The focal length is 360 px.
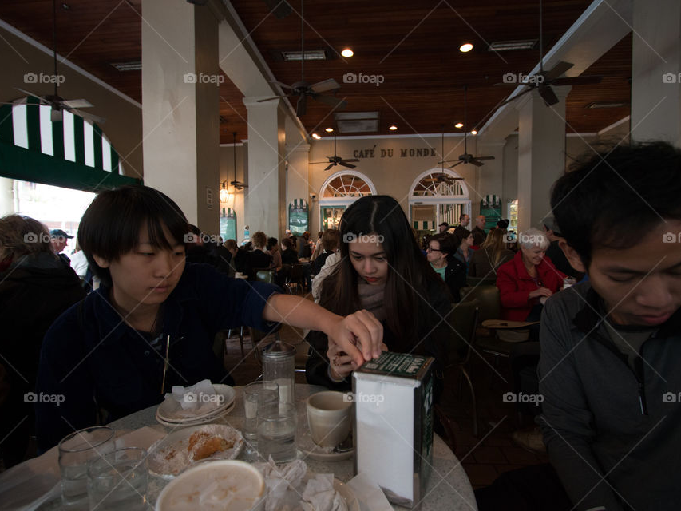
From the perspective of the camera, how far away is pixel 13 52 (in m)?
6.14

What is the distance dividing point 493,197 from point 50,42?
1192 cm

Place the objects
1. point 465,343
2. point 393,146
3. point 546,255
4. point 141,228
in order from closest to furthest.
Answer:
point 141,228
point 465,343
point 546,255
point 393,146

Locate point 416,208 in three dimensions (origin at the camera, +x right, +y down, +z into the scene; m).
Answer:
(2.72, -1.67, 12.85)

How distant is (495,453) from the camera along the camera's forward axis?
7.71 ft

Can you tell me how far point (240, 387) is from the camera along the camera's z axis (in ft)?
4.48

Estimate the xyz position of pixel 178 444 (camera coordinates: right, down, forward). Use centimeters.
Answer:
(-41, 47, 92)

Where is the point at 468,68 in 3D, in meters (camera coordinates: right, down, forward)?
(2.59, -3.79, 7.27)

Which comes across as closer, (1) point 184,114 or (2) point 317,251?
(1) point 184,114

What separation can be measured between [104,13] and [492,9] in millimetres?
5804

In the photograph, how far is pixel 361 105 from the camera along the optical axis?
9.36 metres

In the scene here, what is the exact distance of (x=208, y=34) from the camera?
175 inches

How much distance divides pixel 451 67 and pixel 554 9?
7.00ft

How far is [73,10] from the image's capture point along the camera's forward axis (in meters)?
5.49

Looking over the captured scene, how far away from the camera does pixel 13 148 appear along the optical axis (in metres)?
6.00

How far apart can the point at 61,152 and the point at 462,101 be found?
8.99 metres

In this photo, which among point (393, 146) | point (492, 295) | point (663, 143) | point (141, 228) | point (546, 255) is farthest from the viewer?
point (393, 146)

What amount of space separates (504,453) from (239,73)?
23.2 ft

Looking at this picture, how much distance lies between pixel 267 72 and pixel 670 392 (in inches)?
300

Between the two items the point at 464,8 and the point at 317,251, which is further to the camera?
the point at 317,251

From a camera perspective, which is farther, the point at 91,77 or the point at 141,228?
the point at 91,77

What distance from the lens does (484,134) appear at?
37.4ft

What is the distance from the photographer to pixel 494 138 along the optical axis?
11.7 meters
